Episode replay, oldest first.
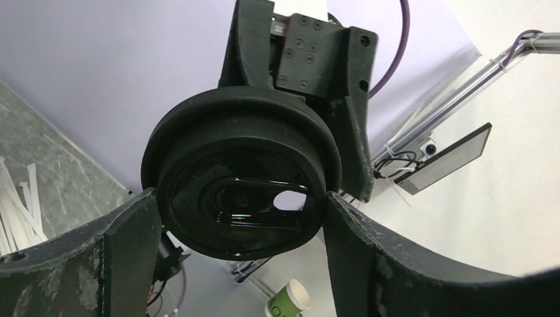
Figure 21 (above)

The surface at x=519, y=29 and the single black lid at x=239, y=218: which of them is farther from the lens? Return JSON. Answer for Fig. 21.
{"result": "surface at x=519, y=29"}

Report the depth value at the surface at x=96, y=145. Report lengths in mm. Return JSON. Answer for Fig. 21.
{"result_mm": 867}

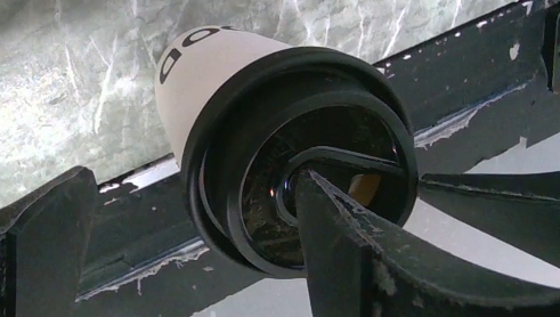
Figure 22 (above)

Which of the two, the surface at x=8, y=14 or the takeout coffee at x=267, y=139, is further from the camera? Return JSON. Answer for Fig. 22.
{"result": "surface at x=8, y=14"}

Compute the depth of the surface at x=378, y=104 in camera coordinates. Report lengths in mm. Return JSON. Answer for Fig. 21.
{"result_mm": 859}

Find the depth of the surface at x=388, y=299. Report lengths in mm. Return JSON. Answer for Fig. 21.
{"result_mm": 71}

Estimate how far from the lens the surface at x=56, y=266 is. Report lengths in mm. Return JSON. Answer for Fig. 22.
{"result_mm": 111}

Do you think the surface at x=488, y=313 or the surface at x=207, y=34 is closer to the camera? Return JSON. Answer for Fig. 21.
{"result": "surface at x=488, y=313"}

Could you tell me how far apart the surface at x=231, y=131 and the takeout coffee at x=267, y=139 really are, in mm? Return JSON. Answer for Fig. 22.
{"result_mm": 12}

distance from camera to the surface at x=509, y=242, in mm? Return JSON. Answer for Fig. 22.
{"result_mm": 170}

